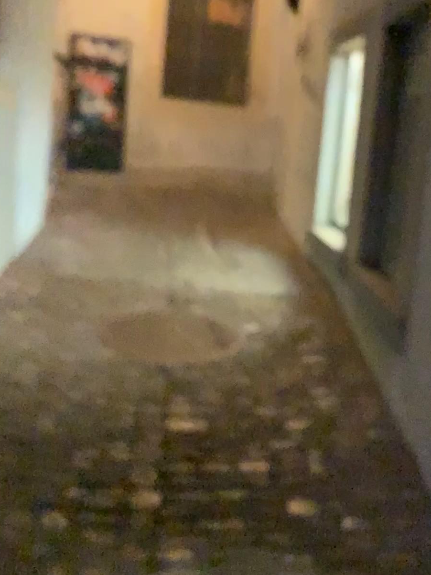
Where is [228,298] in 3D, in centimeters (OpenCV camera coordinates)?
(8, 6, 444)

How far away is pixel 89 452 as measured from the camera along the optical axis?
261 centimetres

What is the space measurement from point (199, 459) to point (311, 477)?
371 mm

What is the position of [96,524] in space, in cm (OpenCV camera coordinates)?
(-32, 65, 220)

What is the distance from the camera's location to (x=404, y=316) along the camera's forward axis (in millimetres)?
2945

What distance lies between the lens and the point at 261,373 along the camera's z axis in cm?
338

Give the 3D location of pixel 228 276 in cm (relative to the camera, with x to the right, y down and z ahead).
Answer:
(8, -7, 486)

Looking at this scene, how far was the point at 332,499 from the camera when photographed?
2404 mm

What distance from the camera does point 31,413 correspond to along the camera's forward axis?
9.35 feet

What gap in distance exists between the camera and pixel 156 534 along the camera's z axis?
2185 mm

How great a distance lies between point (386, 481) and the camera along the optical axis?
2518 mm

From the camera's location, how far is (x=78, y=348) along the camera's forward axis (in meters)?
3.53

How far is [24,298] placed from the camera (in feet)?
13.4
